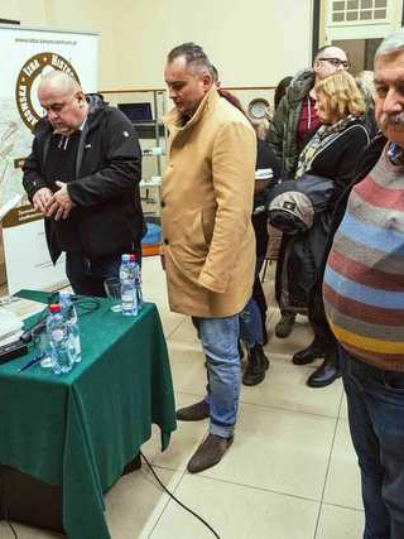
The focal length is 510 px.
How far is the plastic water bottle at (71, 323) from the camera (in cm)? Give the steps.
Opposite edges: (63, 291), (80, 361)
True size: about 22.5 cm
Size in the image = sqrt((80 - 63)^2 + (361 - 291)^2) = 72 px
Distance from the camera = focal length * true size / size in the image = 510 * 22.5 / 72 = 159.4 cm
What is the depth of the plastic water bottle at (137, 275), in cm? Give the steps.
Opposite edges: (135, 255), (139, 303)
True size: about 18.2 cm
Size in the image = sqrt((139 - 135)^2 + (303 - 255)^2) = 48 px
Distance from the camera = focal length * true size / size in the image = 510 * 18.2 / 48 = 193.4 cm
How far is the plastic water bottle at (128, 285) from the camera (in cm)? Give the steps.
Opposite edges: (128, 254), (130, 315)
True size: about 22.3 cm
Size in the image = sqrt((130 - 128)^2 + (315 - 254)^2) = 61 px
Distance from the camera = focal length * true size / size in the image = 510 * 22.3 / 61 = 186.4 cm
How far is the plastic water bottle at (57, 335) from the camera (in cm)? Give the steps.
Opposite edges: (55, 303), (63, 373)
True size: about 21.1 cm
Size in the image = sqrt((63 - 55)^2 + (373 - 303)^2) = 70 px
Distance from the camera = focal length * true size / size in the image = 510 * 21.1 / 70 = 153.7 cm
